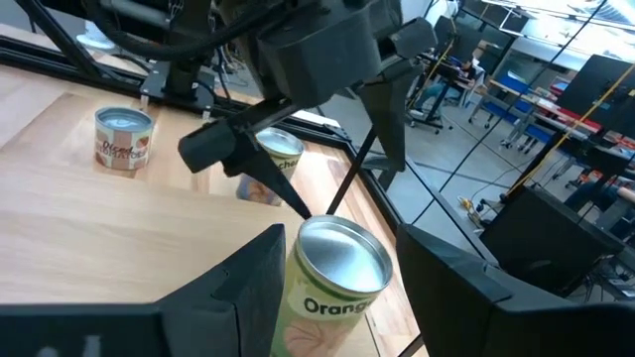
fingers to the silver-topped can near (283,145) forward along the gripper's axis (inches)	12.1
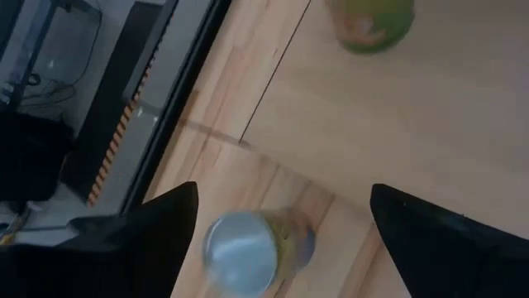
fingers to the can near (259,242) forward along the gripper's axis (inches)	2.7
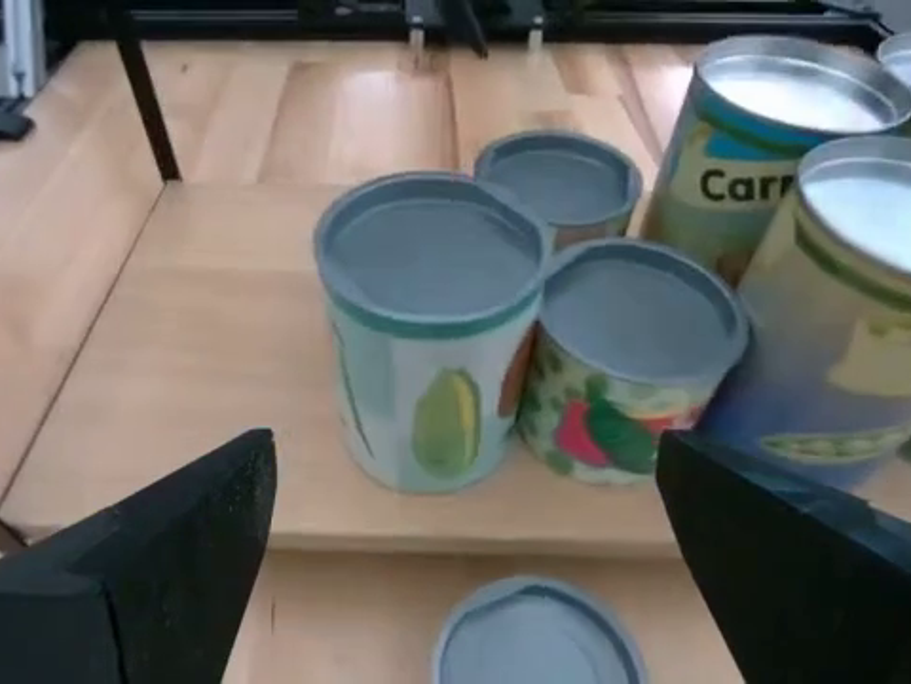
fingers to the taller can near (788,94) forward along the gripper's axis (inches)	4.9
